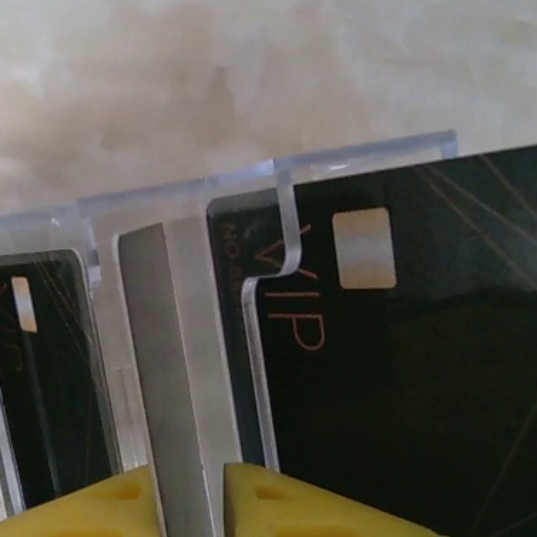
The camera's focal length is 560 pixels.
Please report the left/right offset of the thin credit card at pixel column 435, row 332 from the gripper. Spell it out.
right three centimetres
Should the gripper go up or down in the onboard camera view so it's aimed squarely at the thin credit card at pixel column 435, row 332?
up
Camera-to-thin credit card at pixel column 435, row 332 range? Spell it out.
seven centimetres
